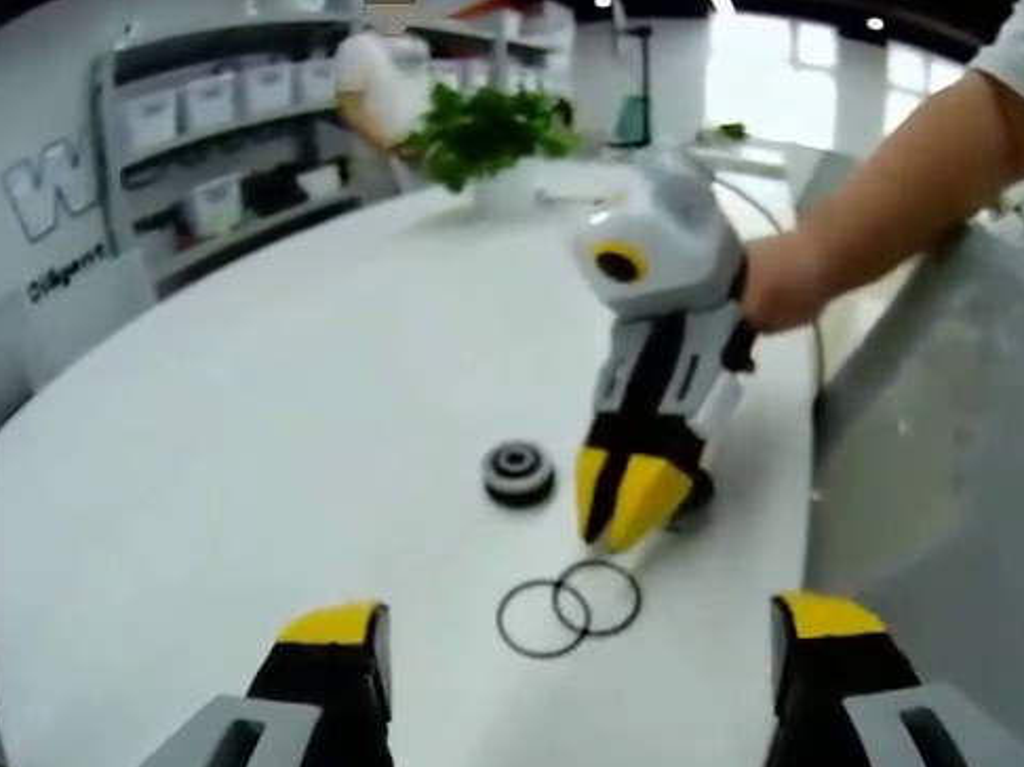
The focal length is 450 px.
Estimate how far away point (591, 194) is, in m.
1.096
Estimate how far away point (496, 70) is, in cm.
283.7
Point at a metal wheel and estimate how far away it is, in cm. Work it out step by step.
Location: (515, 473)
Edge pixels: (483, 474), (555, 474)
Apparent span = 555 − 483 = 72 px
Physical span ≈ 4.2 cm
Depth = focal length × physical span ÷ apparent span = 450 × 4.2 ÷ 72 = 26.2 cm
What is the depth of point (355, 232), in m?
0.911
